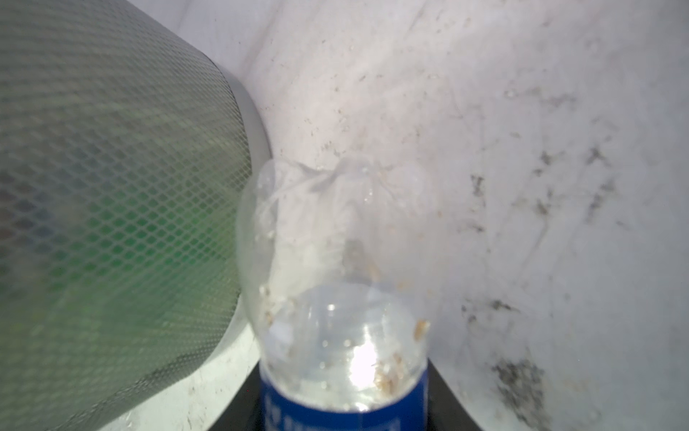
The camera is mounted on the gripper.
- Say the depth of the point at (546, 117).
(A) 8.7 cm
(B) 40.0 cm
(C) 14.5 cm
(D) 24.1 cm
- A
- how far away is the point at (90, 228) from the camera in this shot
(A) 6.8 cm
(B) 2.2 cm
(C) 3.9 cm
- A
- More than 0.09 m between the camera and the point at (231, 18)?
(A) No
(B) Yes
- B
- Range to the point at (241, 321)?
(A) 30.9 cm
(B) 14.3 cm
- B
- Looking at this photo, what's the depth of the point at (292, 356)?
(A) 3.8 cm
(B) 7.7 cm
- B
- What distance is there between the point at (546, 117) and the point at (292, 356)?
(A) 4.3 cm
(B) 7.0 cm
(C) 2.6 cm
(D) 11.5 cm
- D
